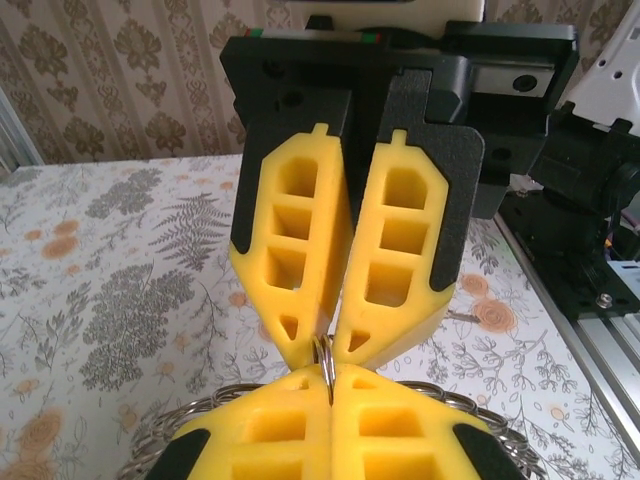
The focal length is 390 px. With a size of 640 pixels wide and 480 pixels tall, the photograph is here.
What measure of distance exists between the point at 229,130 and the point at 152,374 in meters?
0.45

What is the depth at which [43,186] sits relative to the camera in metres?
0.58

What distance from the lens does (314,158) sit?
0.10 meters

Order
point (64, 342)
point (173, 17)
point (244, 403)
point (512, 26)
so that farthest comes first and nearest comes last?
point (173, 17) > point (64, 342) > point (512, 26) > point (244, 403)

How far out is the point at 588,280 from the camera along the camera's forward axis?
380 millimetres

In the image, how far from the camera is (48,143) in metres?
0.67

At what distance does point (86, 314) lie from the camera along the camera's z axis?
1.280 feet

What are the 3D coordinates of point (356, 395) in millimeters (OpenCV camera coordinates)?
(6, 29, 74)

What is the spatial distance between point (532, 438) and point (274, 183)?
11.43 inches

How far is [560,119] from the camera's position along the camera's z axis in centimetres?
34.5

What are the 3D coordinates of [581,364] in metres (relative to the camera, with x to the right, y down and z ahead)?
(0.218, 0.105, 0.326)

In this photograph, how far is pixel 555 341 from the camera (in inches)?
13.47

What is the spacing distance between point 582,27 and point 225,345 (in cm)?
67.5

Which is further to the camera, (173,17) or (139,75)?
(139,75)

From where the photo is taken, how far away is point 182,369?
1.107 feet

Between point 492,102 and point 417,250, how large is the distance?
5.9 cm

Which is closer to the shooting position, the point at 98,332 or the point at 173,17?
the point at 98,332
